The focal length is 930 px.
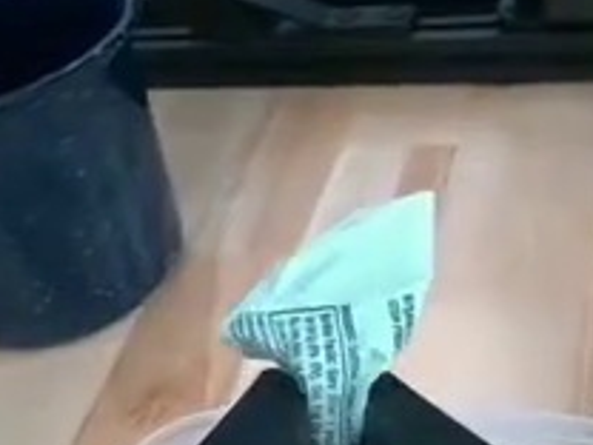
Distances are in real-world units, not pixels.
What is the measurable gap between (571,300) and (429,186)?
2.95 inches

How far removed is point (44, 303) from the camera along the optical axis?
0.923 ft

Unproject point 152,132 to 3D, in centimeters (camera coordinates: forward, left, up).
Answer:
(29.4, 4.6, 2.8)

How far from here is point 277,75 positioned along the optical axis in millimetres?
403

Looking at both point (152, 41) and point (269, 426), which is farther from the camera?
point (152, 41)

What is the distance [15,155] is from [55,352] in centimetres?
6.9

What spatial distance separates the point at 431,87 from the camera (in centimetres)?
38.3

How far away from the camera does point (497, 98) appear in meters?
0.366

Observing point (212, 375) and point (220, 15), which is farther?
point (220, 15)

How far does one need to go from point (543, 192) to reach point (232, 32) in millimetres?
156

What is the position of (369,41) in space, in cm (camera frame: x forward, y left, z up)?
(38.5, -2.9, 7.3)

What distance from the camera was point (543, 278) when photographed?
28.0 cm

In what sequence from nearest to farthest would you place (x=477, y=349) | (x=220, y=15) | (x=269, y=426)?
(x=269, y=426) → (x=477, y=349) → (x=220, y=15)

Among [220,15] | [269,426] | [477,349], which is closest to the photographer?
[269,426]

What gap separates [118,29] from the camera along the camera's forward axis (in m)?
0.263

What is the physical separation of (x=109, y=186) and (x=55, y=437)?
74 mm

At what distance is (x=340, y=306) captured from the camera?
0.369ft

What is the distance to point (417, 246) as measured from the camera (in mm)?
123

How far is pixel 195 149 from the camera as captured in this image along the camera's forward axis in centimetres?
37.5

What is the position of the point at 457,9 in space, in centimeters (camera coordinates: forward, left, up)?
(40.3, -6.8, 9.0)

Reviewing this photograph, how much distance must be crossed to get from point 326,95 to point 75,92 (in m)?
0.156
